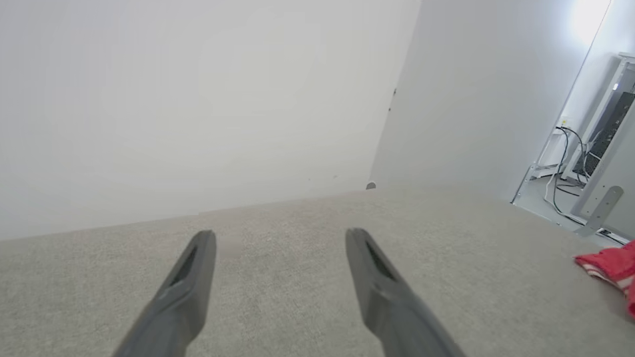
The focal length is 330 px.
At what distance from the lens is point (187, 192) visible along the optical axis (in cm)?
50.0

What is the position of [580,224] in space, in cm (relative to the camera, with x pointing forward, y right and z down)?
(138.9, 104.7, 18.4)

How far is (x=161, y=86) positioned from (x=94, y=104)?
85 millimetres

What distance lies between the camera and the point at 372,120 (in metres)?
0.692

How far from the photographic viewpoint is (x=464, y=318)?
262 mm

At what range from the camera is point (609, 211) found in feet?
4.260

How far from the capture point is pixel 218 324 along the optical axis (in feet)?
0.701

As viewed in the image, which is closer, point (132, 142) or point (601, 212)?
point (132, 142)

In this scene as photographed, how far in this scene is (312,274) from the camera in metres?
0.277

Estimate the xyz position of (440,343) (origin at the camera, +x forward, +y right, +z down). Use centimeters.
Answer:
(6.8, 2.5, 3.3)

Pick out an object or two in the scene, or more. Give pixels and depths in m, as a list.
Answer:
- white wall (124, 80): 0.388 m

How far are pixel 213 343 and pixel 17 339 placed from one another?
0.122m

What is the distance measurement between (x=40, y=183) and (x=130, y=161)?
110 mm

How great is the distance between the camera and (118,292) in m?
0.226

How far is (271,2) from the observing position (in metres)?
0.463

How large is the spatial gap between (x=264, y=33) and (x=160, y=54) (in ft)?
0.502

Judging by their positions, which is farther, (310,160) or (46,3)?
(310,160)

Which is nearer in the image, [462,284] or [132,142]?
[462,284]
